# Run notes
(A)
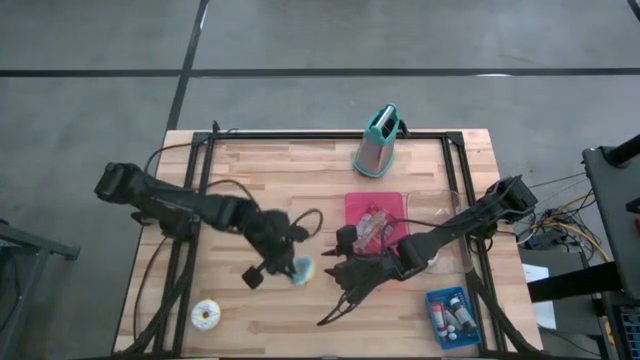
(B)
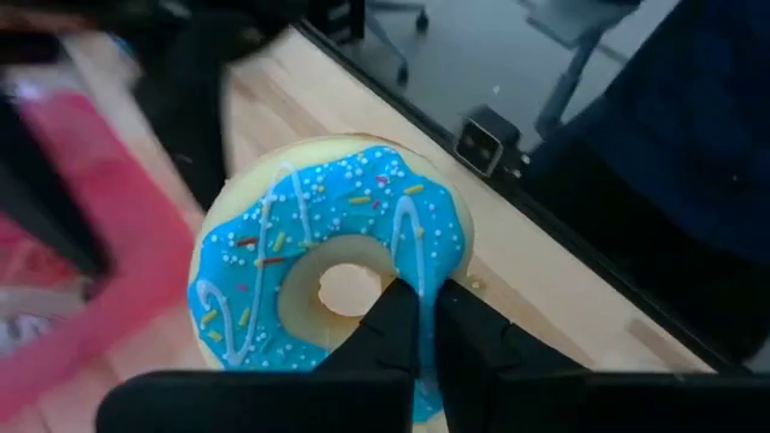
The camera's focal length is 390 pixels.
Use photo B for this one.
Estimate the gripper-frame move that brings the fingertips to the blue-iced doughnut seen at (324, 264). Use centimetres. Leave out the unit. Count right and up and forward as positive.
(-2.7, +1.0, -0.5)

